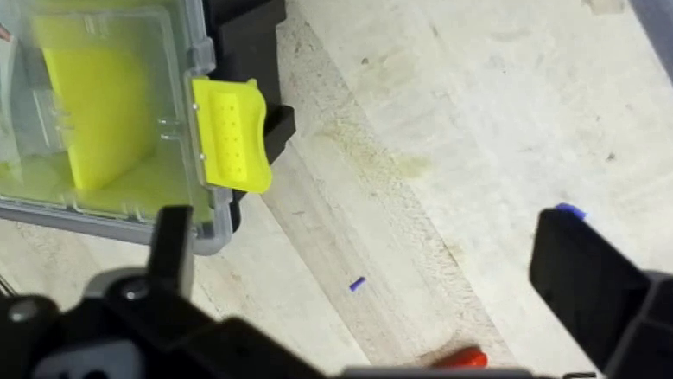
Along the viewing direction, how far away is the yellow latch @ (231, 111)?
Answer: 10.2 in
Guess the length of the yellow latch @ (231, 111).
Answer: 1.8 in
